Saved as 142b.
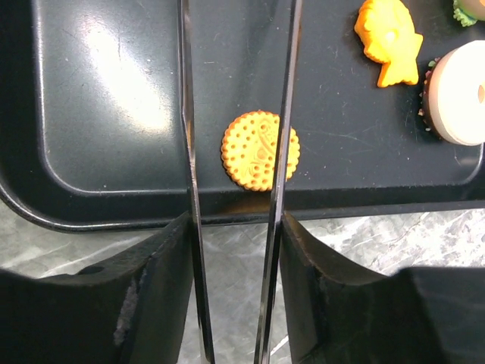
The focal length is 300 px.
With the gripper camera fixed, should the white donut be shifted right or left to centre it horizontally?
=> left
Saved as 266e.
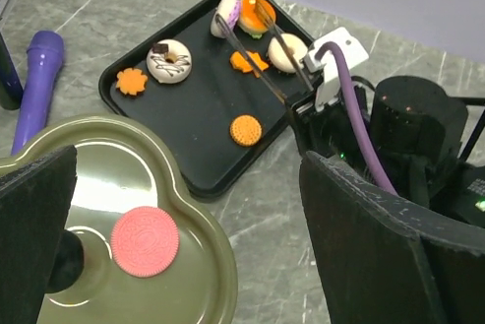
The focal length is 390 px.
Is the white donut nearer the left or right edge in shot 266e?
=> left
